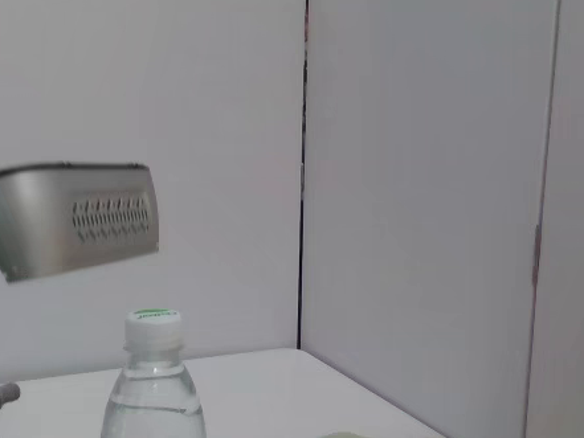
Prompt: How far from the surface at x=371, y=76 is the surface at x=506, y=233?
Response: 9.8 in

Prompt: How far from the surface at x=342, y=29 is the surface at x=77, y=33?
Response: 10.7 in

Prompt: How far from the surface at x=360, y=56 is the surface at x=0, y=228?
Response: 21.8 in

